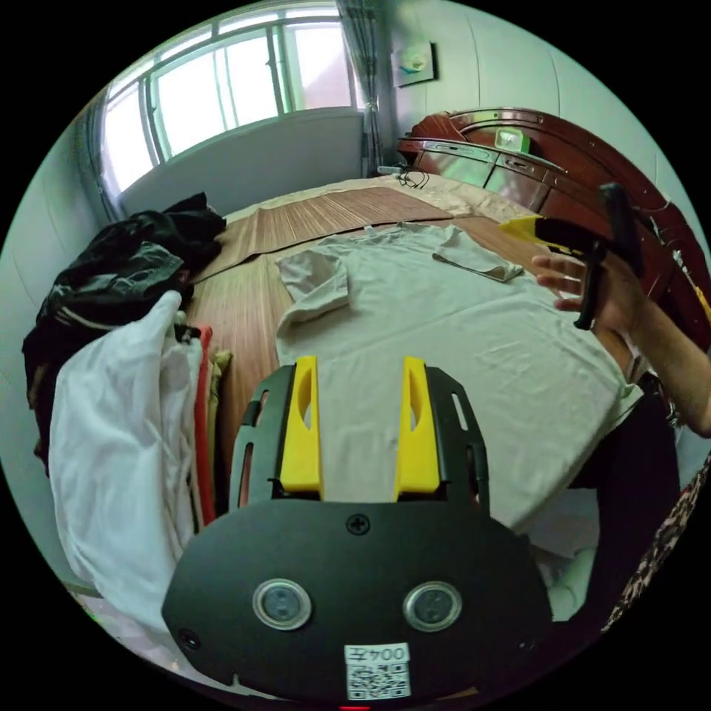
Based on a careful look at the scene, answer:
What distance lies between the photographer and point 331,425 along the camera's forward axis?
274mm

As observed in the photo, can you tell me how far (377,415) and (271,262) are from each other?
534 mm

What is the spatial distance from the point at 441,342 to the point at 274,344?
0.297 meters

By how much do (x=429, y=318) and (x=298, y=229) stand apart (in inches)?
24.85

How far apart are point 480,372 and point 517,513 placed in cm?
21.5

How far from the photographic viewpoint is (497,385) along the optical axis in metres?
0.283

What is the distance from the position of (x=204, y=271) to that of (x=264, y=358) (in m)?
0.547

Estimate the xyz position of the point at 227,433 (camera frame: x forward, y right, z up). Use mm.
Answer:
(277, -202, -111)

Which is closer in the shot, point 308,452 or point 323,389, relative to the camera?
point 308,452

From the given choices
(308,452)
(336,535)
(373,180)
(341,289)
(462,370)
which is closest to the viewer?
(336,535)

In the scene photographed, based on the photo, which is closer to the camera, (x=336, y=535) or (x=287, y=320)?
(x=336, y=535)

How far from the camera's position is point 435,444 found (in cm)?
7.3

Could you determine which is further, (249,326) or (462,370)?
(249,326)

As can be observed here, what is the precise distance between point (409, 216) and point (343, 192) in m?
0.642

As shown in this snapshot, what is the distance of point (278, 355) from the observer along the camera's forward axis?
0.347 meters

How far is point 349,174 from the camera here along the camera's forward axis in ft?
5.335

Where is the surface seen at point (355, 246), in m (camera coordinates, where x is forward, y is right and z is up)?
(0.549, -0.006, 0.330)

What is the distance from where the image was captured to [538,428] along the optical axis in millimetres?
232

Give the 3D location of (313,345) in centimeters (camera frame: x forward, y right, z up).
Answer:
(35.7, -7.7, 2.9)

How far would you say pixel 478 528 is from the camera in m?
0.042

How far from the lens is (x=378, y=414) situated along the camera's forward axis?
0.918 ft

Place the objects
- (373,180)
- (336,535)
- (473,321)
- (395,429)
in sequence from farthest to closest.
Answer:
(373,180) → (473,321) → (395,429) → (336,535)

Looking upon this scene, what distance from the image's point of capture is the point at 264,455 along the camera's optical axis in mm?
68
